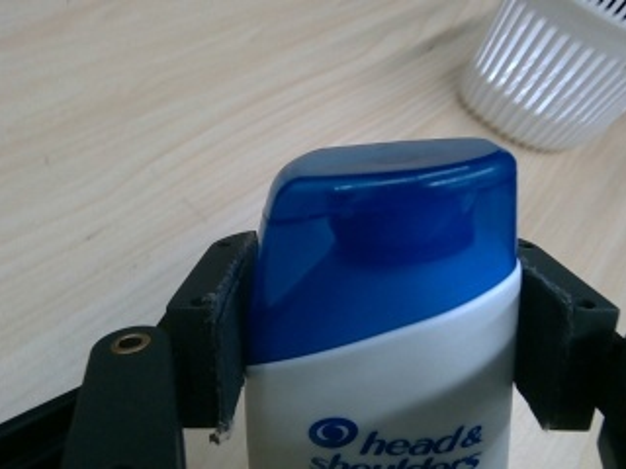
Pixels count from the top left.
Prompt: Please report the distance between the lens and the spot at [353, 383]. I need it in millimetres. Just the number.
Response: 74

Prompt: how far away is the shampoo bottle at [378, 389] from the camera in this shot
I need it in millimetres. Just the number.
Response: 73

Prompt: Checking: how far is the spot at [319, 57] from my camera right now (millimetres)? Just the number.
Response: 315

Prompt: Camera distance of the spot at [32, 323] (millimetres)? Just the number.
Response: 185

